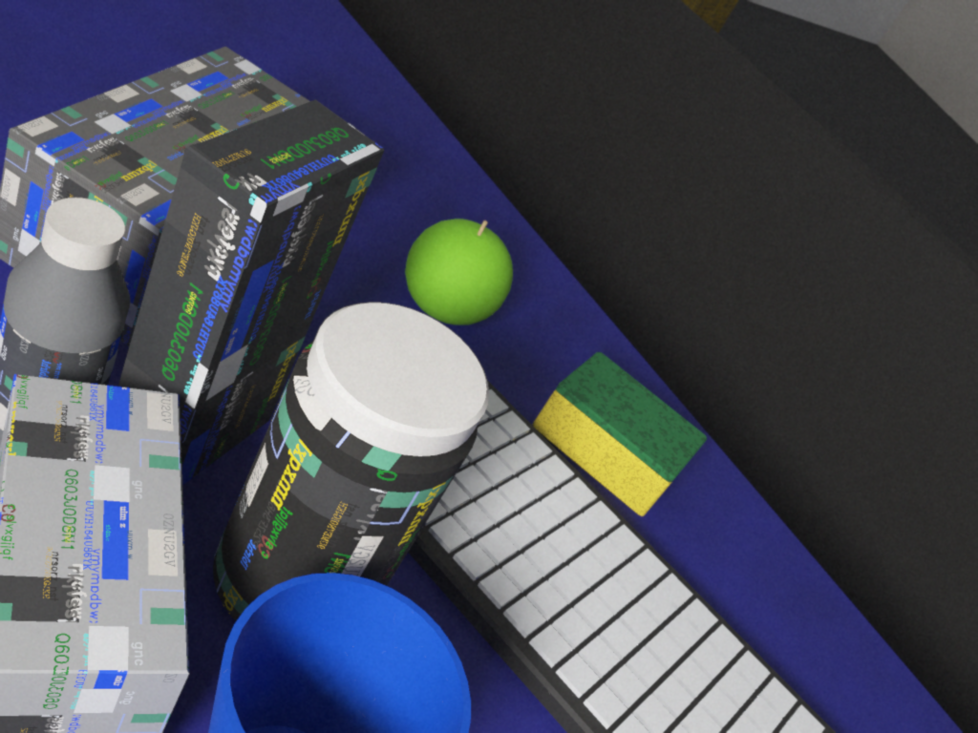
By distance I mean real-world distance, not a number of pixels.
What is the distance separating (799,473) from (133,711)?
0.72 metres

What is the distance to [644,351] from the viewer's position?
3.513 ft

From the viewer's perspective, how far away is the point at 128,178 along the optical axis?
1.710 feet

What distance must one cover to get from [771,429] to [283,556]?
64.9 centimetres

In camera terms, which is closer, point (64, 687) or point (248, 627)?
point (64, 687)

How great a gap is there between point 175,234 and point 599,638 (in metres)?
0.28

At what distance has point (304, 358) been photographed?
40.4cm

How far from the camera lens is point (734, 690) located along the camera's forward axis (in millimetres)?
537

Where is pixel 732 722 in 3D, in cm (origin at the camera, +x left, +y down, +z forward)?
(-12.3, 18.1, 52.5)

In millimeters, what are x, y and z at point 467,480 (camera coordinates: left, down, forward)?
(12, 62, 565)

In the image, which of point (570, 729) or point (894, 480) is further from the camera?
point (894, 480)

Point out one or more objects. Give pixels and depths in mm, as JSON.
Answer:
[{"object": "sponge", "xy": [618, 431], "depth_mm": 614}, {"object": "jar", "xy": [353, 453], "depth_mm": 381}]

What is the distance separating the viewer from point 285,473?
403mm

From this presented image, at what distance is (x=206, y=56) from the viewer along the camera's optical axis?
0.64 meters

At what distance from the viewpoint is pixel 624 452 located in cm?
61.6

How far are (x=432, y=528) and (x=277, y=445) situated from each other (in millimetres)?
144

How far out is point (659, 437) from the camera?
0.63m

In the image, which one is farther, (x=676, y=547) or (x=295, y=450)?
(x=676, y=547)
